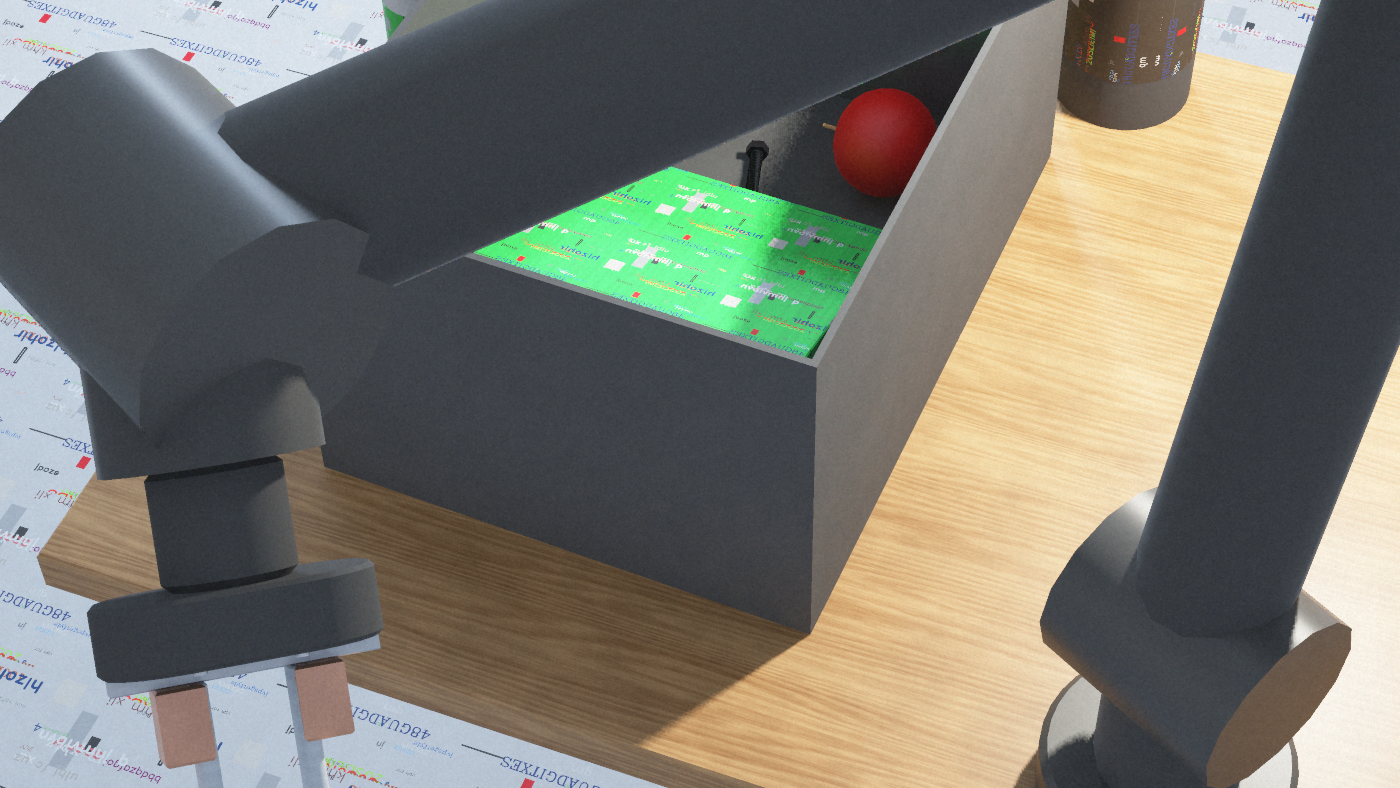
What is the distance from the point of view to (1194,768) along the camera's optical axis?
1.235m

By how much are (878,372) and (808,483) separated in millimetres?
91

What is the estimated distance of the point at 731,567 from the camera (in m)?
1.424

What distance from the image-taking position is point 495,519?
1.487 m

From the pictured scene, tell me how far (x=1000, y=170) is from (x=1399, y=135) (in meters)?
0.532

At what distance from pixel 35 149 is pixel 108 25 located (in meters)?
1.975

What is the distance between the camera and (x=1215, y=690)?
120.7cm

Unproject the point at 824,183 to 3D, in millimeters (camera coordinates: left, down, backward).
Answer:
(-78, -131, -1658)

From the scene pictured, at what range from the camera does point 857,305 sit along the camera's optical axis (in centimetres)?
131.1

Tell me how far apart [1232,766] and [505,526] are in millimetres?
444

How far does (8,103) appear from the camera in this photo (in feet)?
8.880

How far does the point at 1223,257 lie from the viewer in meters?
1.615

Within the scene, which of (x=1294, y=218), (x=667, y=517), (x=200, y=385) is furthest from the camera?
(x=667, y=517)

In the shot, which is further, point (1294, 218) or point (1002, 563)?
point (1002, 563)

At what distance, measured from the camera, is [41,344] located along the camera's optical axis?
249.2 centimetres

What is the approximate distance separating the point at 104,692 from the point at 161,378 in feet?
4.769

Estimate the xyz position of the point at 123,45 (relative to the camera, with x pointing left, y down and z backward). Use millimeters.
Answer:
(598, -362, -2761)

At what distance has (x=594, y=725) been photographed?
4.606ft

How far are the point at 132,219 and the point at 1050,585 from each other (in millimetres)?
734

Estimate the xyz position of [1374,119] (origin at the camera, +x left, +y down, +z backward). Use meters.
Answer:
(-0.258, -0.105, -1.017)

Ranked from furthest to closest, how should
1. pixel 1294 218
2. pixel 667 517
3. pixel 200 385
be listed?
pixel 667 517 → pixel 1294 218 → pixel 200 385

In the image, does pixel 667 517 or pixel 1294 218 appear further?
pixel 667 517

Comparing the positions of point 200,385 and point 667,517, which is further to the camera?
point 667,517
